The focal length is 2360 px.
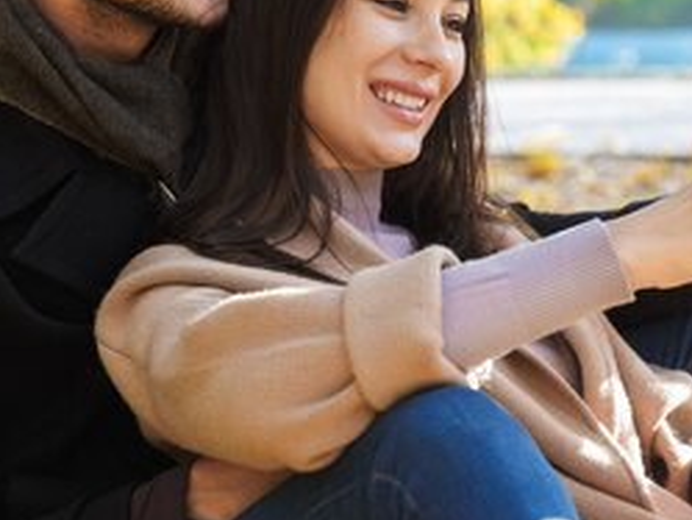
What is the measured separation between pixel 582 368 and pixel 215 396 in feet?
1.83

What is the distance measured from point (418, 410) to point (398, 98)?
0.59m

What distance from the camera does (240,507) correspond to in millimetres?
2399

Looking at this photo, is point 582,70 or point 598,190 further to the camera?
point 582,70

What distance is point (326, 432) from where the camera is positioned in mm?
2209

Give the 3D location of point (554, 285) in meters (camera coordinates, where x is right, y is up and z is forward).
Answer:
(0.20, -0.02, 2.28)

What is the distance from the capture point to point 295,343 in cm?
225

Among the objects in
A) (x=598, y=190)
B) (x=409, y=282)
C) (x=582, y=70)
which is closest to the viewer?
(x=409, y=282)

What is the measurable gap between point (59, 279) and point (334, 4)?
43 centimetres

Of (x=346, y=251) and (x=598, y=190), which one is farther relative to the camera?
(x=598, y=190)

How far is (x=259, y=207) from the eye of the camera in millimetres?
2575

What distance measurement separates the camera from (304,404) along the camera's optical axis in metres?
2.22

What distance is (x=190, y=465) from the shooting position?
2441mm

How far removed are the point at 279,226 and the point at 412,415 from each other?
0.45m

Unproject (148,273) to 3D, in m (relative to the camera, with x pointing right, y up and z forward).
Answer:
(-0.20, -0.01, 2.43)

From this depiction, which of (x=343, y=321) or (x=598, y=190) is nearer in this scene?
(x=343, y=321)

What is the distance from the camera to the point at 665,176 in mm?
9206

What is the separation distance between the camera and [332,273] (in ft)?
8.36

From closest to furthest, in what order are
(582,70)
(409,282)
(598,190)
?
(409,282)
(598,190)
(582,70)

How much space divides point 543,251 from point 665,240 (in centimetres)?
12

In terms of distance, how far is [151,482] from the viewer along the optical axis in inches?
96.6

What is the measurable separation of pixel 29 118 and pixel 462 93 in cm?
53

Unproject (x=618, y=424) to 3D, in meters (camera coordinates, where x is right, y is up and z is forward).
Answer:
(0.31, -0.19, 2.69)
